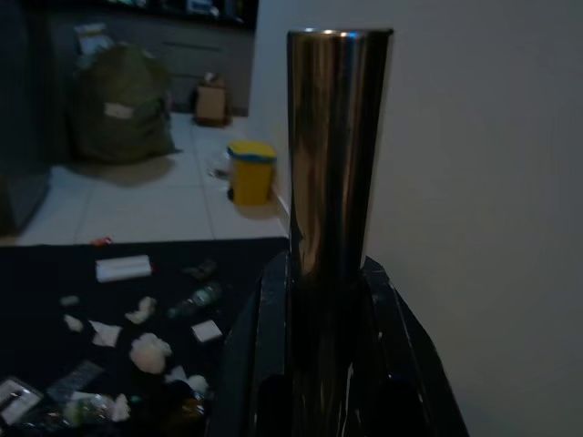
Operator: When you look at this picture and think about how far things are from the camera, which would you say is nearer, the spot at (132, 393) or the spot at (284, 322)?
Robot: The spot at (284, 322).
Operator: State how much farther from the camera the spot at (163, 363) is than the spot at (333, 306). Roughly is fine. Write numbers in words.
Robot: Eighty-nine centimetres.
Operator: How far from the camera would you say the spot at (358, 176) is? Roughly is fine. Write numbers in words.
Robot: Seven centimetres.
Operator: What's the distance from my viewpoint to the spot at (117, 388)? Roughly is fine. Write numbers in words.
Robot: Ninety-two centimetres.
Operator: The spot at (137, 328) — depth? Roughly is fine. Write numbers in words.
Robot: One hundred nine centimetres.
